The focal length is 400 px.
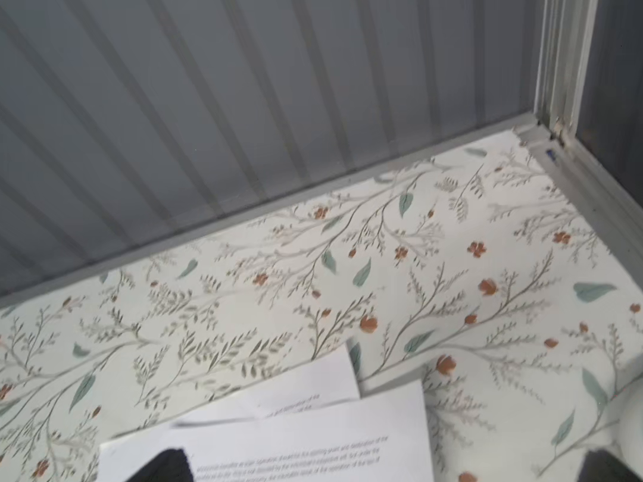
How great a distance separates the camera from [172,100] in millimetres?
418

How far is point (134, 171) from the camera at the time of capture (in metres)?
0.468

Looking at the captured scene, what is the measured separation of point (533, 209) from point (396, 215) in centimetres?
13.4

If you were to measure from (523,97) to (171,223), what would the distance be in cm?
44.8

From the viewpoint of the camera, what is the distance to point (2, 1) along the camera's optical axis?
1.166ft

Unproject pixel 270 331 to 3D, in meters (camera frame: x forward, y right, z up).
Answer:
(0.375, -0.044, -0.076)

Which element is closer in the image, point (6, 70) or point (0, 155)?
point (6, 70)

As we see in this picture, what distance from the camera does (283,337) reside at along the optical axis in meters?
0.367

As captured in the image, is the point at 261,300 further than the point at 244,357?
Yes

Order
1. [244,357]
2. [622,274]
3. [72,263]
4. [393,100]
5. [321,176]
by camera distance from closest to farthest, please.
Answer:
[622,274] < [244,357] < [393,100] < [321,176] < [72,263]

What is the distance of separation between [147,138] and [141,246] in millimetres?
148

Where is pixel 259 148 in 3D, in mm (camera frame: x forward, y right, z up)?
(465, -65, 96)

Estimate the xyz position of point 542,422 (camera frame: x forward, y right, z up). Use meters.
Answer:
(0.251, 0.149, -0.115)

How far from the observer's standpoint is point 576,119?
1.413ft

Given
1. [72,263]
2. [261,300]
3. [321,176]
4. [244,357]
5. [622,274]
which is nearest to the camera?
[622,274]

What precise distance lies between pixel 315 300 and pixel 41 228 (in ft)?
1.104

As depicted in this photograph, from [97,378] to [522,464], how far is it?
0.370 metres

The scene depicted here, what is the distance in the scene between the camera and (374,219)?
415 millimetres

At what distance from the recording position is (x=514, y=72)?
16.95 inches

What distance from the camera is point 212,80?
0.408 metres

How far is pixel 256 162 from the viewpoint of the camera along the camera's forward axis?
18.74 inches

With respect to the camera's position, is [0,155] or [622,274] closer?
[622,274]

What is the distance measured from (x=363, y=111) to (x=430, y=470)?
338 millimetres
